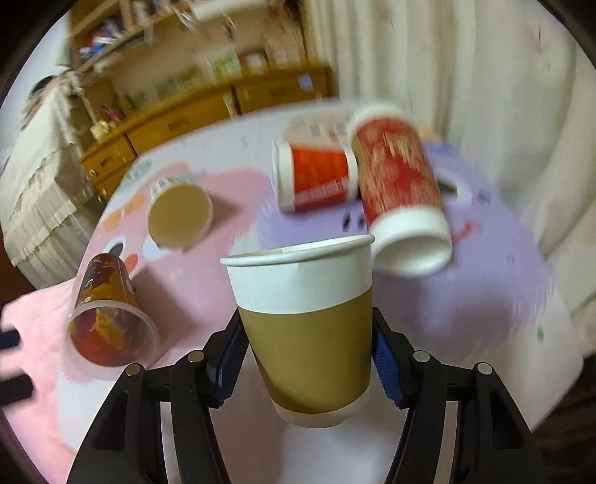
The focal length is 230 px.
Operator: How far does the camera sit from the spot at (x=326, y=211)?
a. 331 mm b. 230 mm
Robot: b
Operator: I'm trying to figure out if the spot at (x=169, y=278) or the spot at (x=361, y=105) is closer to the camera. Which?
a. the spot at (x=169, y=278) b. the spot at (x=361, y=105)
Robot: a
Operator: Need depth of the spot at (x=155, y=306) from the camera.
a. 94 mm b. 47 mm c. 185 mm
Robot: c
Operator: Camera-to-spot at (x=358, y=152) range?
a. 775 mm b. 400 mm c. 206 mm d. 1502 mm
Robot: c
Operator: Tell me the distance between the spot at (x=192, y=113) and the spot at (x=358, y=152).
a. 440 mm b. 818 mm
Robot: b
Operator: Need to know how much deeper the spot at (x=192, y=113) is than the spot at (x=412, y=223).
a. 540 mm b. 900 mm c. 1501 mm d. 2504 mm
Robot: a
